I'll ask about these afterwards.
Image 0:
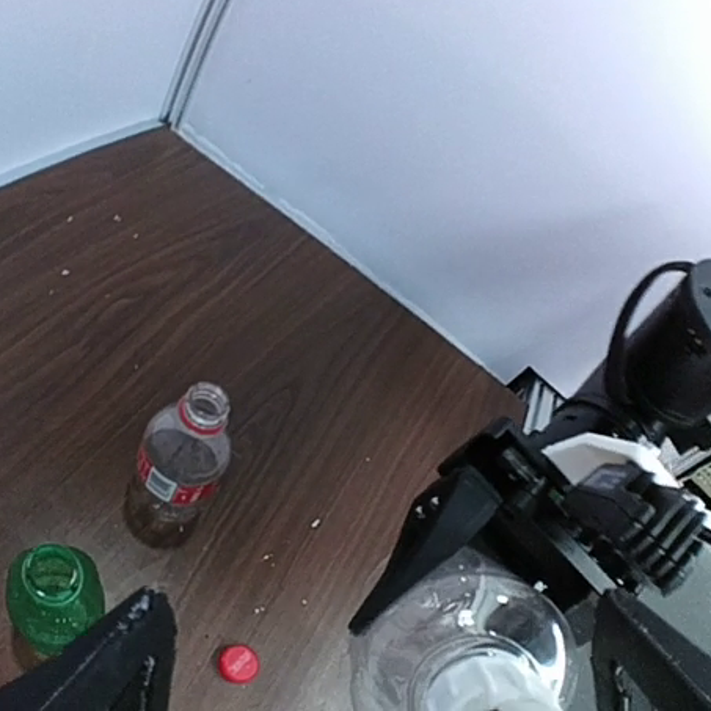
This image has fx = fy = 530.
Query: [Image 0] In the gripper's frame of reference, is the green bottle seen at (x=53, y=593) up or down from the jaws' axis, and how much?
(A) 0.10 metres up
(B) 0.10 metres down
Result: B
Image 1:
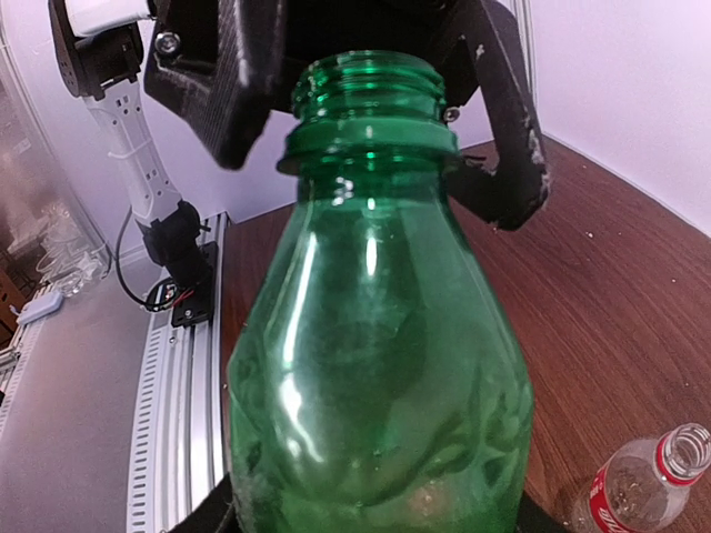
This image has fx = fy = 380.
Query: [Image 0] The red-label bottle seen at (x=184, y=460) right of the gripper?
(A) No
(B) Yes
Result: A
